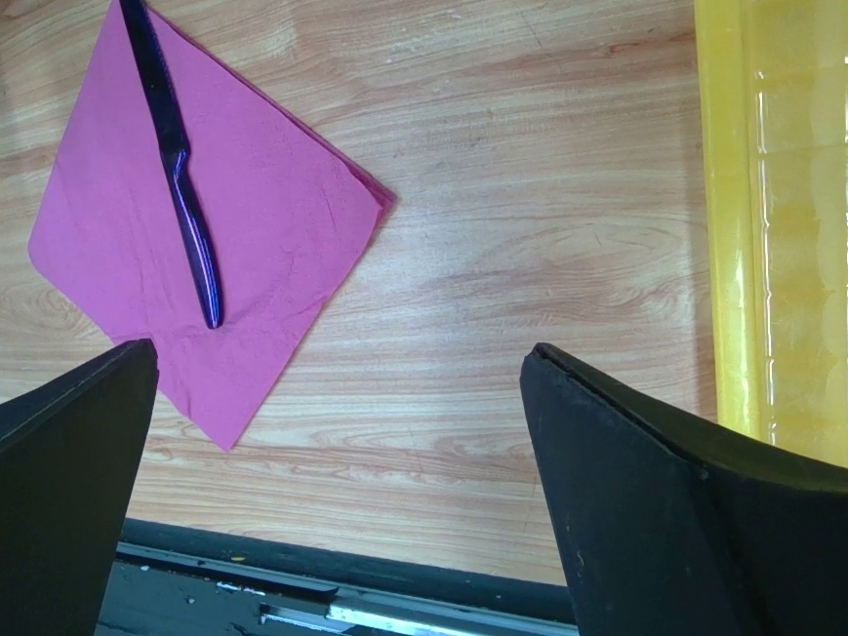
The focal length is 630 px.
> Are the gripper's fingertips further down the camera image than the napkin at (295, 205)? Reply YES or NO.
YES.
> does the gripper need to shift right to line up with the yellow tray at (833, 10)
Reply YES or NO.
YES
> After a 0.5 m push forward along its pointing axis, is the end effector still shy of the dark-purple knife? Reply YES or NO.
NO
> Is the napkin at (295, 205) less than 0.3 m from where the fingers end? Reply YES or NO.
YES
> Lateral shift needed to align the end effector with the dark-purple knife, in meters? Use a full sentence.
The TCP must translate sideways to align with the dark-purple knife, by 0.103 m to the left.
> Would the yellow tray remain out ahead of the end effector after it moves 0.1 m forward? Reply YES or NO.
YES
